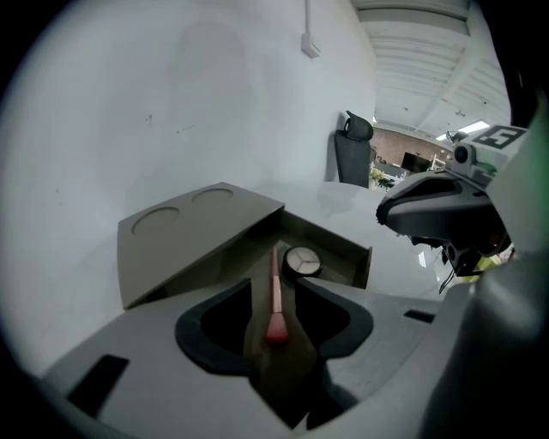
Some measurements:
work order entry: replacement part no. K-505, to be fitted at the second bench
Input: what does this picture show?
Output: a robot gripper with a pink brush between its fingers, in front of an open grey box by a white wall.
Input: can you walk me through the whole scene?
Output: a gripper is reaching over a white table toward an open grey box, with a pink brush between its fingers and a round black-rimmed item with pale sections close by. a white wall runs along the left side. part of another robot arm is on the right, with a dark office chair further back.
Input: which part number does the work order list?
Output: K-505
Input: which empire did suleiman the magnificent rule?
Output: he ruled the ottoman empire.
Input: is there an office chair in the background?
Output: yes, a dark one
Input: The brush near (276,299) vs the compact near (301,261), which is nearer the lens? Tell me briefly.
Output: The brush is nearer the lens.
